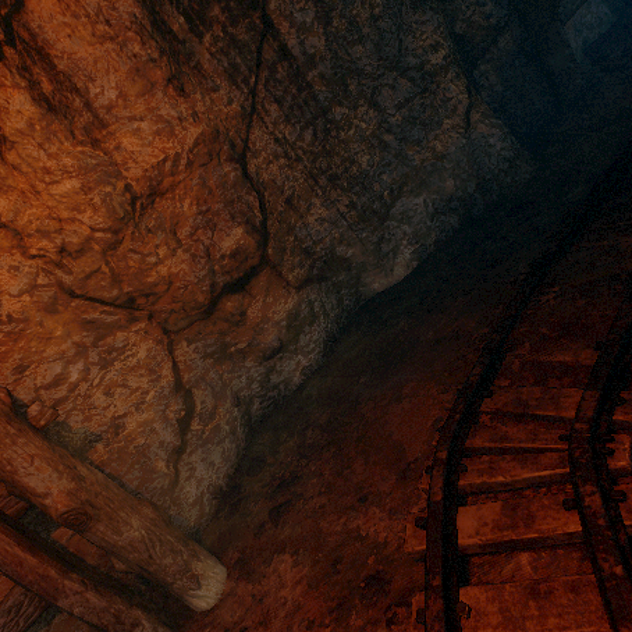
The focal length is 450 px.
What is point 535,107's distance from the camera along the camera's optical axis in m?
5.82

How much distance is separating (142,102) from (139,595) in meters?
3.57

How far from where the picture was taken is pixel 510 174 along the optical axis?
4.99 m

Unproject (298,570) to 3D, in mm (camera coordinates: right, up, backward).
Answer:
(-116, -1675, -2837)

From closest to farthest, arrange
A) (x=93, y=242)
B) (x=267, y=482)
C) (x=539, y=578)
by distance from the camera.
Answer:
(x=539, y=578)
(x=93, y=242)
(x=267, y=482)

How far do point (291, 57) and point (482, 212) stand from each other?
8.40 ft

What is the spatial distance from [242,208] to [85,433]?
2.29 metres

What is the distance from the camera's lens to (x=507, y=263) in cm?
396

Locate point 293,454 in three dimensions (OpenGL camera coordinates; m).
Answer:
(-0.20, -1.22, -3.83)

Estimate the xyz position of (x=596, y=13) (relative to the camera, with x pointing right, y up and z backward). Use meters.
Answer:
(4.51, 4.85, -7.59)

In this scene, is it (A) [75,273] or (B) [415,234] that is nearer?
(A) [75,273]

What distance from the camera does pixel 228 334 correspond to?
423cm

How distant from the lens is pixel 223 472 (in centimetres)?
401

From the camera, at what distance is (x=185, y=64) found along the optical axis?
3655 millimetres

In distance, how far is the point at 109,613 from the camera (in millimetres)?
2709

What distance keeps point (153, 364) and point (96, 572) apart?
1.61 metres

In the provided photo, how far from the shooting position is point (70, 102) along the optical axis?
123 inches

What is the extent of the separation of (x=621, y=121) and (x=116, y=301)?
526 centimetres

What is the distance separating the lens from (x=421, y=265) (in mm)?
5119

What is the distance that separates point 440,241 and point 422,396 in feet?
8.14

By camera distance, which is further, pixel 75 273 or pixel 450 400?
pixel 75 273

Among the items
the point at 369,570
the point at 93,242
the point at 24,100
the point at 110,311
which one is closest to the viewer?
the point at 369,570

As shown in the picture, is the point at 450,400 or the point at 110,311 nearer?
the point at 450,400
